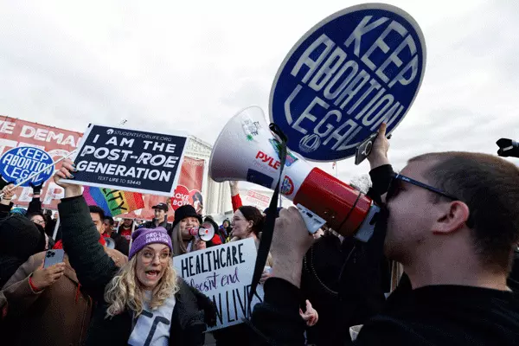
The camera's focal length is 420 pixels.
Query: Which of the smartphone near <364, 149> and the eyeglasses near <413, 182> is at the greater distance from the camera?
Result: The smartphone.
